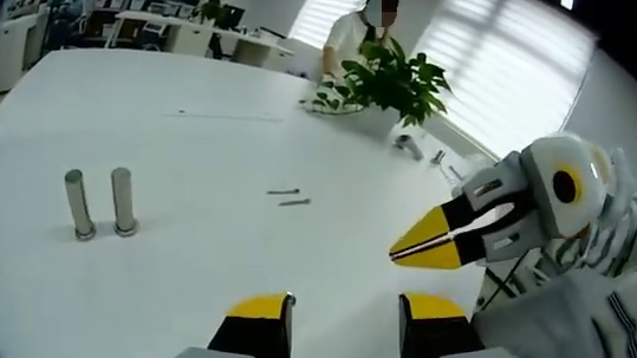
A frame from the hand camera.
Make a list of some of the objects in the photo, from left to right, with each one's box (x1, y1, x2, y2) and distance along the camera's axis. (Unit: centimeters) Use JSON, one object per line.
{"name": "white desk", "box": [105, 11, 293, 71], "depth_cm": 194.6}
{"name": "black computer monitor", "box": [216, 5, 245, 30], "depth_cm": 267.2}
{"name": "green potted plant", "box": [311, 39, 450, 136], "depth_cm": 79.1}

